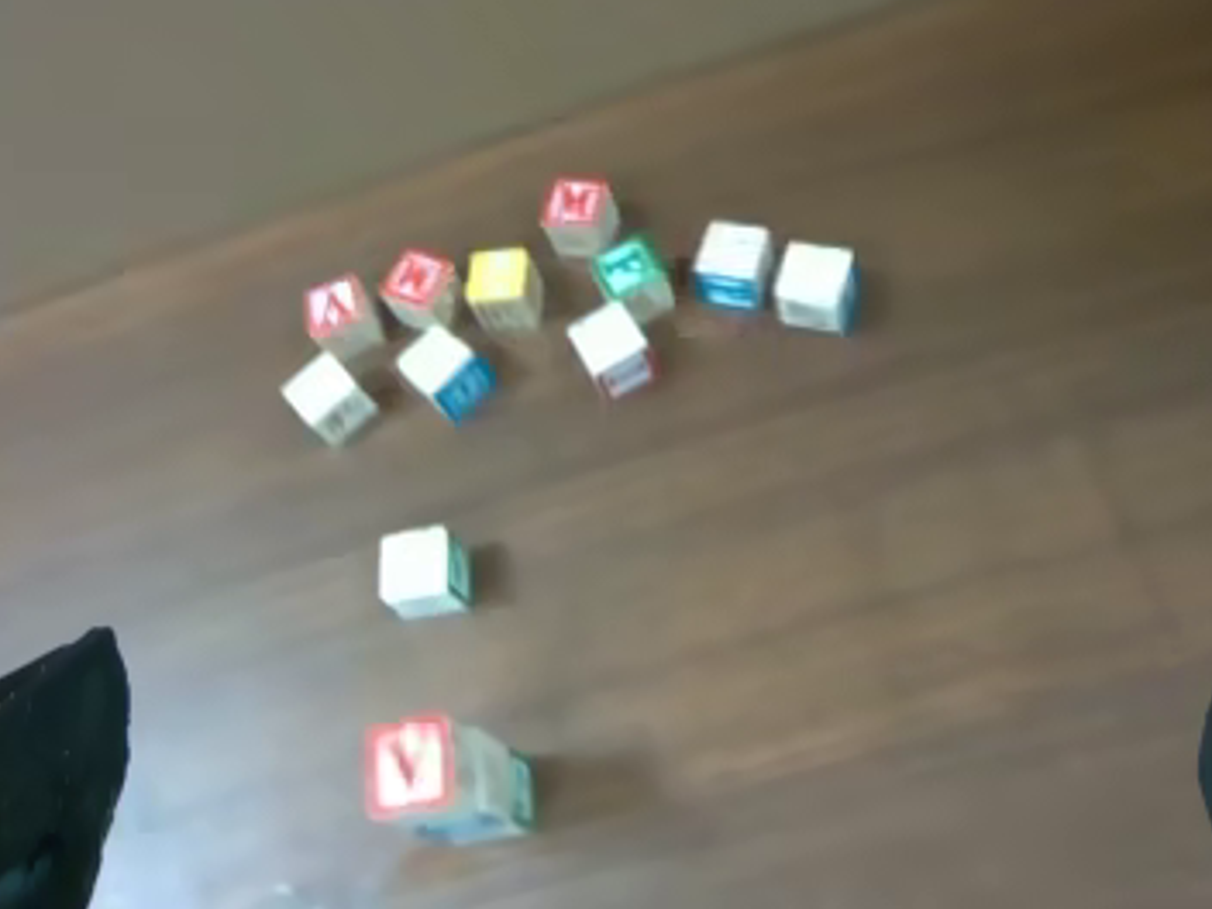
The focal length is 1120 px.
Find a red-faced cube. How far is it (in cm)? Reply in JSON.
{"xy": [425, 280], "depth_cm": 58.3}
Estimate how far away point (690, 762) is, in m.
0.450
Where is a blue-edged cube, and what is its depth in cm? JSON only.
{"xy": [442, 366], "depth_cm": 54.8}
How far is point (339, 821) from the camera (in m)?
0.468
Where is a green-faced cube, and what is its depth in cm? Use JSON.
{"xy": [631, 273], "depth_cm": 55.4}
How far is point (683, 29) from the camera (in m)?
0.641
